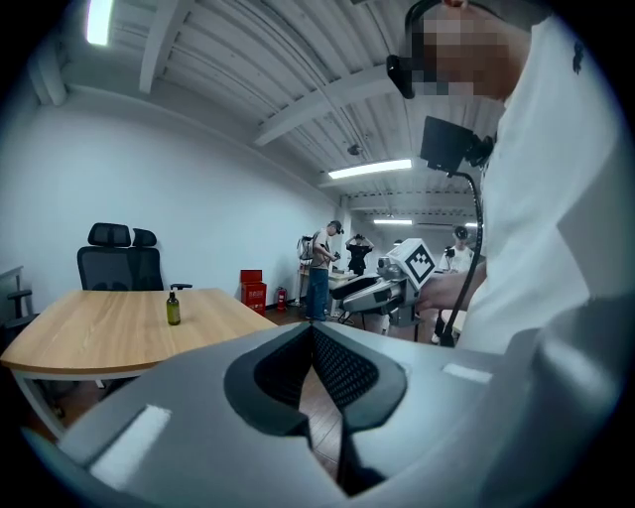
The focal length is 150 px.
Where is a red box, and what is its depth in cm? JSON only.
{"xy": [252, 286], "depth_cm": 172.3}
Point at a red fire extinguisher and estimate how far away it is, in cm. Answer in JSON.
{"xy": [281, 292], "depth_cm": 224.8}
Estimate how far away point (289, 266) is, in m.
2.47
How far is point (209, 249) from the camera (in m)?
1.42
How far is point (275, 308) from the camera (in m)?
2.26
